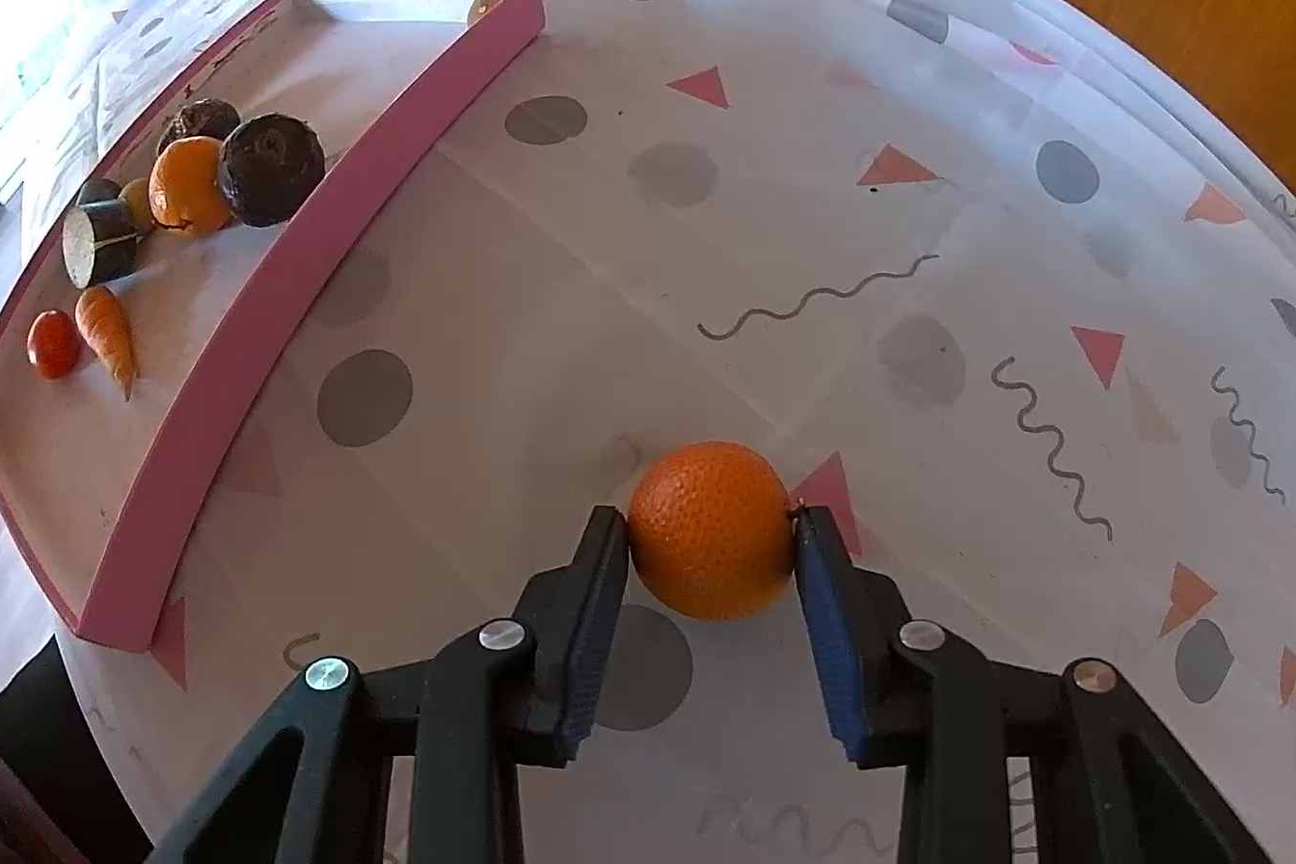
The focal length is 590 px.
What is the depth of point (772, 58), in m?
0.233
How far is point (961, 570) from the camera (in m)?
0.143
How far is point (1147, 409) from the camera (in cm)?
17.1
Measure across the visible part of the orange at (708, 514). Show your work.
Actual span ≈ 3.7 cm
Edge pixels: (700, 443), (720, 618)
Span in the image = √((720 − 700)² + (618 − 443)²) = 176 px
